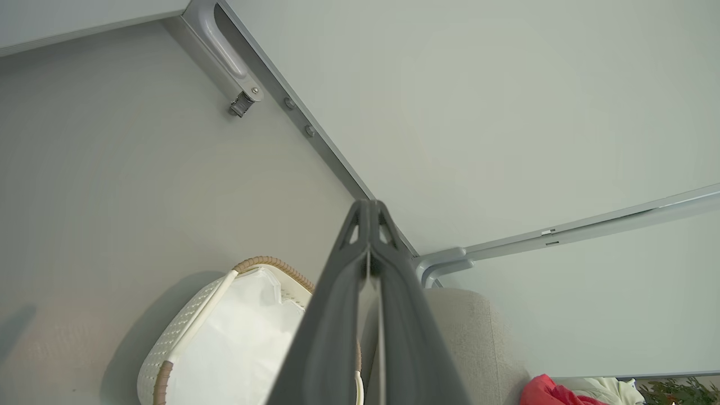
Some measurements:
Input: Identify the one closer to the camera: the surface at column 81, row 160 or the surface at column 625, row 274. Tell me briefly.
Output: the surface at column 81, row 160
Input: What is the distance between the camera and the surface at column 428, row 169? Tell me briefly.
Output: About 731mm from the camera.
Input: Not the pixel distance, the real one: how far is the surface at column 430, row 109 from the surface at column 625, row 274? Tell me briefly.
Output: The distance is about 787mm.
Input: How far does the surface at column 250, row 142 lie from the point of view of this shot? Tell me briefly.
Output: 624mm from the camera.
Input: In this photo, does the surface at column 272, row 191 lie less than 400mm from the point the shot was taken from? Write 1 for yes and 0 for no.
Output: 0
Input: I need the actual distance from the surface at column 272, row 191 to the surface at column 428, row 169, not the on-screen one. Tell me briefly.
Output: approx 400mm
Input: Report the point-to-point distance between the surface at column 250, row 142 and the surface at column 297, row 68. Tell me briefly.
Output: Somewhere around 205mm.
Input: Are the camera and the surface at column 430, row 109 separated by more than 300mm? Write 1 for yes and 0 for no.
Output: 1
